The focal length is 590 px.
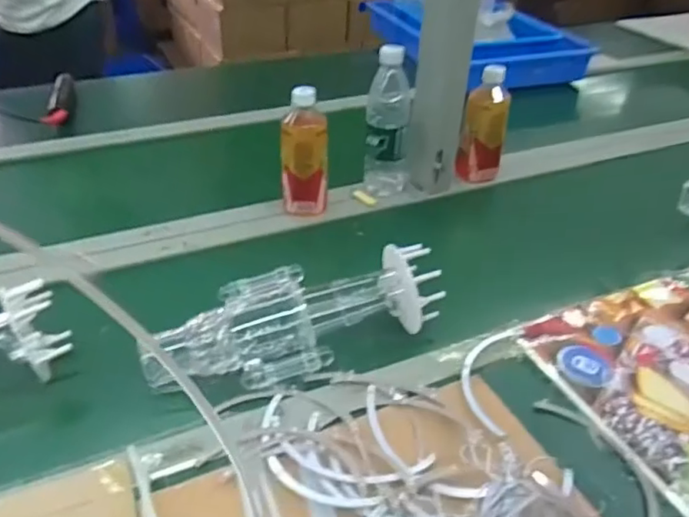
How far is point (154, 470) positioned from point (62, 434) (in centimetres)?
22.9

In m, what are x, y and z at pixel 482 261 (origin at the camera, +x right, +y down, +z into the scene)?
(0.262, 0.005, 1.128)

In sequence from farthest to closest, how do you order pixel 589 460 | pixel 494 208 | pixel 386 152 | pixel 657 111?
1. pixel 657 111
2. pixel 494 208
3. pixel 386 152
4. pixel 589 460

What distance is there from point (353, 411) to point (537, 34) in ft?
3.882

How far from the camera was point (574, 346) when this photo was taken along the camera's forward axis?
69.2 centimetres

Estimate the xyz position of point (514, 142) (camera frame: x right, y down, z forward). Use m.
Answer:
(0.442, -0.301, 1.545)

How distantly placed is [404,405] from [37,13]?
1.572m

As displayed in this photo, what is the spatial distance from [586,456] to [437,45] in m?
0.578

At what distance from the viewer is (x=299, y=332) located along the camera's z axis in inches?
25.34

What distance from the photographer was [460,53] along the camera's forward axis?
84.4 centimetres

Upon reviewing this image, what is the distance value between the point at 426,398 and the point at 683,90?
5.899 ft

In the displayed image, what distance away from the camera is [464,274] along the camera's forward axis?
1.139m

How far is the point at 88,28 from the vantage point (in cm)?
185.0

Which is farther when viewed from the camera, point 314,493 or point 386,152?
point 386,152

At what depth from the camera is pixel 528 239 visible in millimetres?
1095

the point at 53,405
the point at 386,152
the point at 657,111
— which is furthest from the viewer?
the point at 657,111

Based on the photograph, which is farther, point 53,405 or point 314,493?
point 53,405

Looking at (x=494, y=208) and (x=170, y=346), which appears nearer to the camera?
(x=170, y=346)

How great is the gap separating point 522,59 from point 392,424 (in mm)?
1143

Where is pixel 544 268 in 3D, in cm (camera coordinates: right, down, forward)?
(36.6, 1.9, 108.8)

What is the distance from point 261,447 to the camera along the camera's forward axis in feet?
1.818

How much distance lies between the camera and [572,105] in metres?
1.478

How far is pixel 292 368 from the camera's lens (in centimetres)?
63.1
